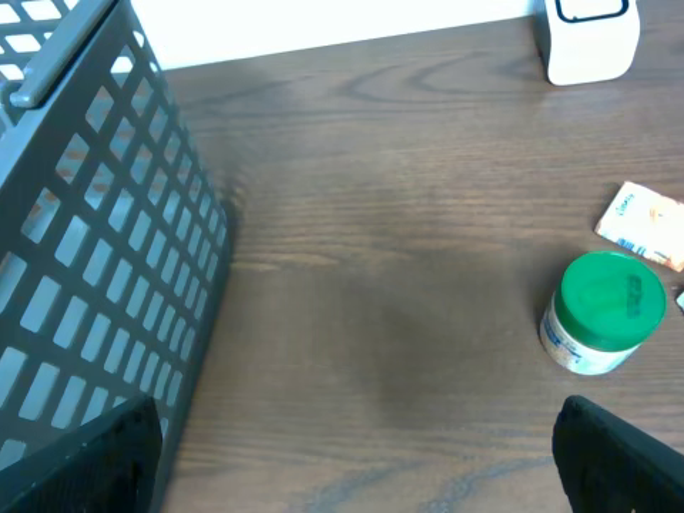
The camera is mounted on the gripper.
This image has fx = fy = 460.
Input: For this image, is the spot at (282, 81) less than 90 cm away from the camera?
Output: Yep
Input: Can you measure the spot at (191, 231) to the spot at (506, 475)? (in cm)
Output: About 30.3 cm
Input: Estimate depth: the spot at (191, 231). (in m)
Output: About 0.370 m
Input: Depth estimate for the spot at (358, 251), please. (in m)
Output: About 0.455 m
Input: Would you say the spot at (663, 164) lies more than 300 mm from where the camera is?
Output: Yep
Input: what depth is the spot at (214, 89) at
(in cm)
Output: About 62.7 cm
